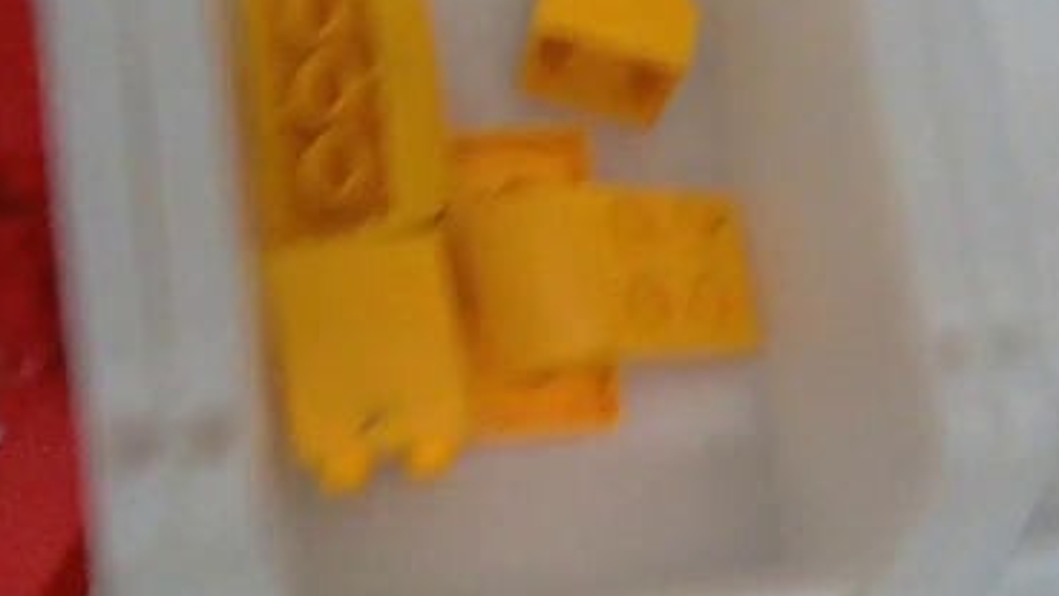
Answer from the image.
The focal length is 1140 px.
Would moving the small yellow square plastic brick at pixel 366,306 a bit to the right, as the camera sees it, bring it sideways closer to the lego at pixel 614,15? Answer: yes
Suppose the camera faces due south. Is the small yellow square plastic brick at pixel 366,306 on the east or west side of the lego at pixel 614,15? Answer: east
